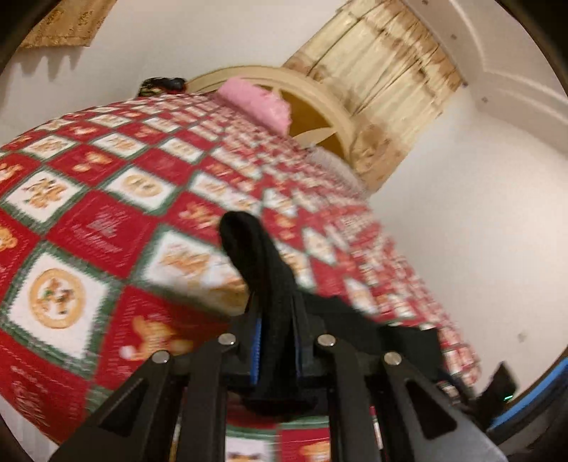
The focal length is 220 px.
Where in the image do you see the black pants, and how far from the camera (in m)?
(261, 270), 0.117 m

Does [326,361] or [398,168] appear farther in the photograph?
[398,168]

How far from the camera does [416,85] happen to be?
1.354 meters

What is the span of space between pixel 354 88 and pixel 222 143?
163.5cm

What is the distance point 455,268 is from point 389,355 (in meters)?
1.868

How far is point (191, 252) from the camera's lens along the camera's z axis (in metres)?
0.225

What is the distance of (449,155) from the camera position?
1764 millimetres

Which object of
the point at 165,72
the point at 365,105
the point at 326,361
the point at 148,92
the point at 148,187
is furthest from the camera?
the point at 365,105

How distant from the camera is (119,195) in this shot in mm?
203

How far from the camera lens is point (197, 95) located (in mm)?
1038

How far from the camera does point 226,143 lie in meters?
0.590

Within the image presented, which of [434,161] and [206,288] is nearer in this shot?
[206,288]

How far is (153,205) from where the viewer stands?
233mm

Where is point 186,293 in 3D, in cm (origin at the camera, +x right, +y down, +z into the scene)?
(-8.4, 4.7, 18.7)

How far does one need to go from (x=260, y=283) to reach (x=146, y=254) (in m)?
0.137

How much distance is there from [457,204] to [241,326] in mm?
2224

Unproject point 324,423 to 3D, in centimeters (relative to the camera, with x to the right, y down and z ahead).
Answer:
(4.7, 18.1, 15.9)

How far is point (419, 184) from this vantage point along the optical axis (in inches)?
79.33
